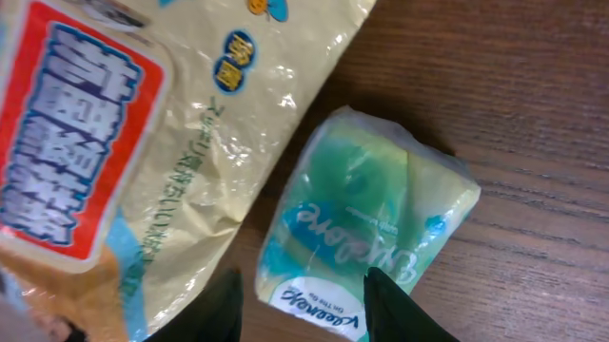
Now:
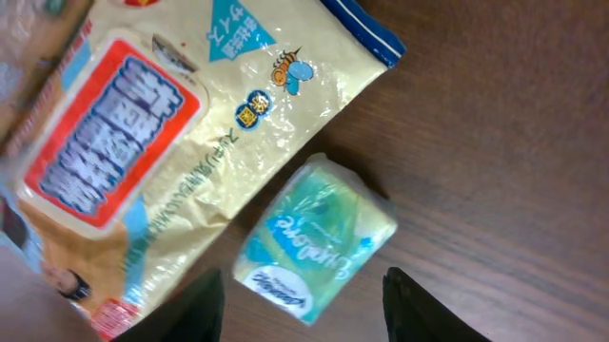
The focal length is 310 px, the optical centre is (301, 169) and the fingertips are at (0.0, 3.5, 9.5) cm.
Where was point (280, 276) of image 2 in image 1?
[316, 290]
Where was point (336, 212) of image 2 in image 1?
[380, 185]
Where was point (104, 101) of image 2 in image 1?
[41, 94]
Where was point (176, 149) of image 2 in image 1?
[150, 141]
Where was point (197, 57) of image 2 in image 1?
[143, 3]
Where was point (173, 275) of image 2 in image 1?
[183, 304]
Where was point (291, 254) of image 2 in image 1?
[326, 256]
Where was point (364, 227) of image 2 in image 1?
[429, 201]
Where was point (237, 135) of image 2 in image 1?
[222, 104]
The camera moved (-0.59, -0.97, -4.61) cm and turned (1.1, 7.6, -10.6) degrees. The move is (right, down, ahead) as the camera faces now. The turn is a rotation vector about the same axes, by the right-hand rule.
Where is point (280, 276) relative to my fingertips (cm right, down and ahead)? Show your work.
Same point in image 1: (316, 290)
Lens distortion: small
Without the rotation = (316, 290) rotated by (-1.1, -7.6, 10.6) degrees = (252, 295)
Shift in x = 252 - 280 = -28 px
Pixels from centre = 252 - 301 = -49 px
Depth = (focal length * move right - pixels from centre * move ahead) / shift = (310 * (-0.59) - (-49) * (-4.61)) / (-28) = (-182.9 - 225.89) / (-28) = -408.79 / (-28) = 14.6 cm
Right of the camera = (x - centre x) * depth / focal length = (280 - 301) * 14.6 / 310 = -1.0 cm
Down from the camera = (y - centre y) * depth / focal length = (276 - 169) * 14.6 / 310 = 5.0 cm
Offset = (right, down, depth) - fingertips = (-1.0, 5.0, 14.6) - (0.0, 3.5, 9.5) = (-1.0, 1.5, 5.1) cm
Between the fingers? no
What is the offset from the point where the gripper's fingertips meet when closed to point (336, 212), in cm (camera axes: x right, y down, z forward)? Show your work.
Same point in image 1: (380, 185)
Lens distortion: small
Without the rotation = (380, 185) rotated by (-1.1, -7.6, 10.6) degrees = (333, 201)
Shift in y = 201 - 212 = -11 px
Pixels from centre = 201 - 169 = 32 px
Depth = (focal length * move down - pixels from centre * move ahead) / shift = (310 * (-0.97) - 32 * (-4.61)) / (-11) = (-300.7 - (-147.52)) / (-11) = -153.18 / (-11) = 13.9 cm
Right of the camera = (x - centre x) * depth / focal length = (336 - 301) * 13.9 / 310 = 1.6 cm
Down from the camera = (y - centre y) * depth / focal length = (212 - 169) * 13.9 / 310 = 1.9 cm
Offset = (right, down, depth) - fingertips = (1.6, 1.9, 13.9) - (0.0, 3.5, 9.5) = (1.6, -1.6, 4.4) cm
Between the fingers? no
